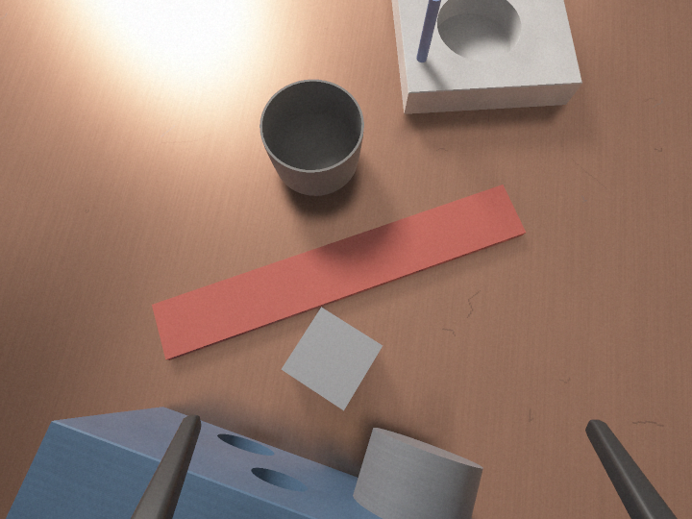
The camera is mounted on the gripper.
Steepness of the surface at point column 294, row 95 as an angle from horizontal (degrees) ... 87
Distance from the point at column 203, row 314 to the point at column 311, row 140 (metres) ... 0.107
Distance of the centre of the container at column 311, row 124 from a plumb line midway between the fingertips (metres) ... 0.133
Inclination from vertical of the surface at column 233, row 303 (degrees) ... 90
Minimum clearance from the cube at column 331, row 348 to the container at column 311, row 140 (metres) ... 0.063
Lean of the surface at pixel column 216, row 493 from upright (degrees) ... 90
